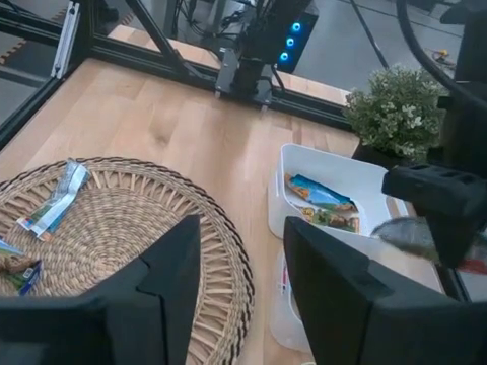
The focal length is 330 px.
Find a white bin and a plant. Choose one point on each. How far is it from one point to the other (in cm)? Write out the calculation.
White bin: pixel (350, 176), depth: about 55.3 cm
Plant: pixel (393, 115), depth: about 51.4 cm
Difference in the image plane: about 11.0 cm
Depth difference = 55.3 - 51.4 = 3.9 cm
Total distance = sqrt(difference in the image plane^2 + depth difference^2) = sqrt(11.0^2 + 3.9^2) = 11.7 cm
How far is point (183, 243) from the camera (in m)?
0.08
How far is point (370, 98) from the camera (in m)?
0.55
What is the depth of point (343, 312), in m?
0.07
